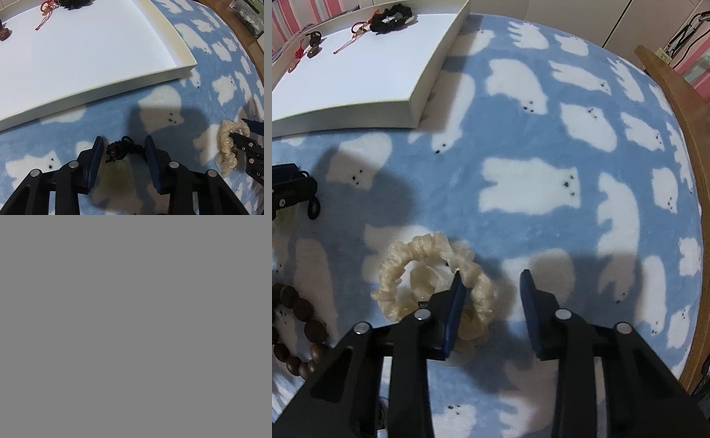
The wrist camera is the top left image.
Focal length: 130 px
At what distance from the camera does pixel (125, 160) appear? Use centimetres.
12.2 cm
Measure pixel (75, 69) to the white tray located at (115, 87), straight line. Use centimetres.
5.9 cm
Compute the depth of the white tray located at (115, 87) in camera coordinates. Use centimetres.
11.4 cm
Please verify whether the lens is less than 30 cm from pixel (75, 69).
yes
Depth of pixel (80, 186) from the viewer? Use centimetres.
6.0 cm
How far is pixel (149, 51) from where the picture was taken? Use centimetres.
16.6 cm
